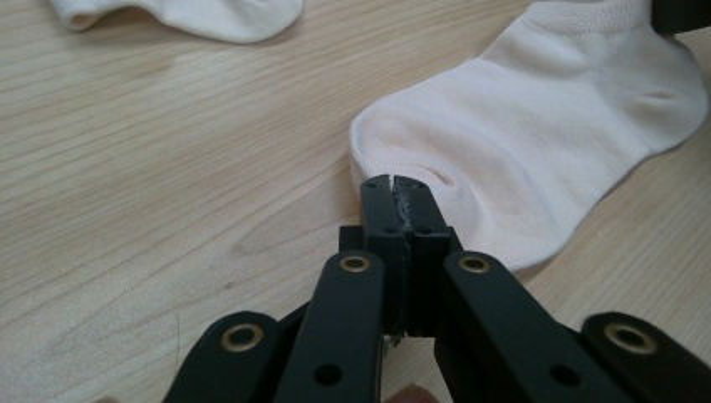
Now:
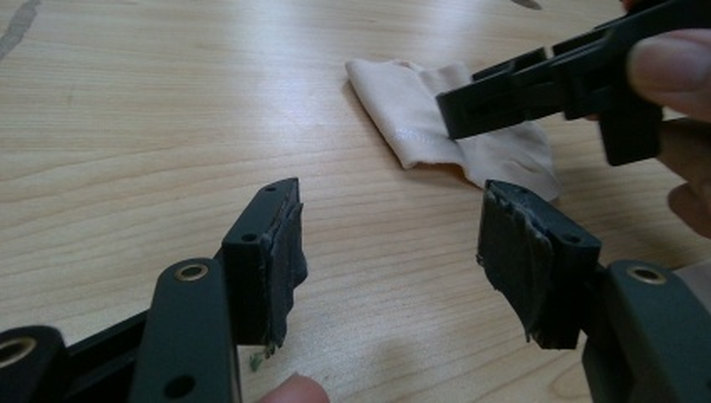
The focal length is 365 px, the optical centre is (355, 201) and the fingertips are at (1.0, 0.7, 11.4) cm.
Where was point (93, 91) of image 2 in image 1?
out of view
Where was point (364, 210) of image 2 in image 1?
[8, 99]
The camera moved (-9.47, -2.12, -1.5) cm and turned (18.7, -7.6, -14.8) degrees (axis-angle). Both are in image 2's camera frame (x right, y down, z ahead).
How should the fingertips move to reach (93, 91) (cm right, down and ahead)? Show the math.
Match in image 1: out of view, so can't triangulate
Estimated depth ≈ 17.1 cm
Right of the camera = (x - centre x) × depth / focal length = (93 - 355) × 17.1 / 365 = -12.3 cm
Down from the camera = (y - centre y) × depth / focal length = (91 - 201) × 17.1 / 365 = -5.2 cm
Offset = (right, down, depth) - fingertips = (-12.3, -5.2, 17.1) - (1.0, 0.7, 11.4) = (-13.3, -5.9, 5.7) cm
Would closing now pinch that exact spot? no
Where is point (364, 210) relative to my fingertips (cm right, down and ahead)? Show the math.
Match in image 1: (8, 99)
Lens distortion: small
Without the rotation = (8, 99) rotated by (-18.7, 7.6, 14.8) degrees = (124, 158)
Shift in x = 124 - 364 = -240 px
Pixels from centre = 124 - 355 = -231 px
Depth = (focal length × move right - pixels from centre × move ahead) / shift = (365 × (-9.47) - (-231) × (-1.5)) / (-240) = (-3456.55 - 346.5) / (-240) = -3803.05 / (-240) = 15.8 cm
Right of the camera = (x - centre x) × depth / focal length = (364 - 355) × 15.8 / 365 = 0.4 cm
Down from the camera = (y - centre y) × depth / focal length = (210 - 201) × 15.8 / 365 = 0.4 cm
Offset = (right, down, depth) - fingertips = (0.4, 0.4, 15.8) - (1.0, 0.7, 11.4) = (-0.6, -0.3, 4.4) cm
Would closing now pinch that exact spot? no
